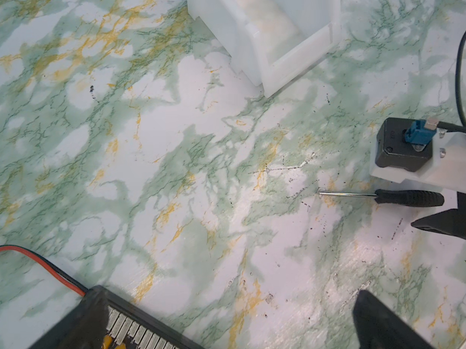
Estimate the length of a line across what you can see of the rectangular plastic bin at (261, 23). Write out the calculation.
True size ≈ 15.8 cm
Edges: (205, 23), (340, 23)
Size in pixels = 340 - 205 = 135 px
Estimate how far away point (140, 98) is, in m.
0.297
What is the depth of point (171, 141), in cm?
28.9
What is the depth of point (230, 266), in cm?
26.3
